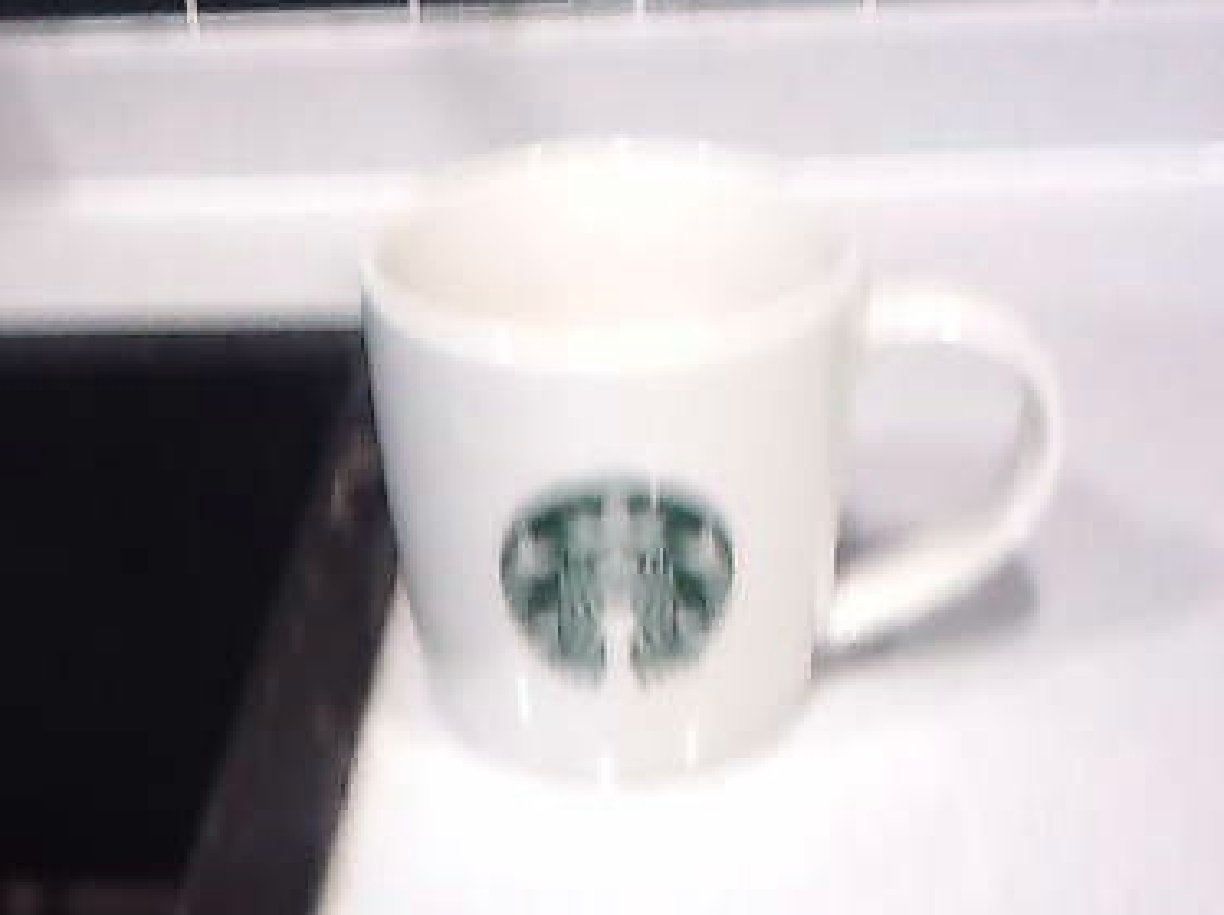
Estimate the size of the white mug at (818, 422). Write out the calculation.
True size ≈ 11.8 cm
Edge pixels: (391, 493), (1055, 383)
Apparent size = √((1055 − 391)² + (493 − 383)²) = 673 px
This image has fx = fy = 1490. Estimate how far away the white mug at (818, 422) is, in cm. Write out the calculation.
Distance from the camera = focal length × true size / apparent size = 1490 × 11.8 / 673 = 26.1 cm
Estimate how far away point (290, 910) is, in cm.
25.2
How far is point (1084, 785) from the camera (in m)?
0.271
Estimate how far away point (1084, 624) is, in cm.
30.9
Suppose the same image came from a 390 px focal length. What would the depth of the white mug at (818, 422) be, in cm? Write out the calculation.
Distance from the camera = focal length × true size / apparent size = 390 × 11.8 / 673 = 6.8 cm
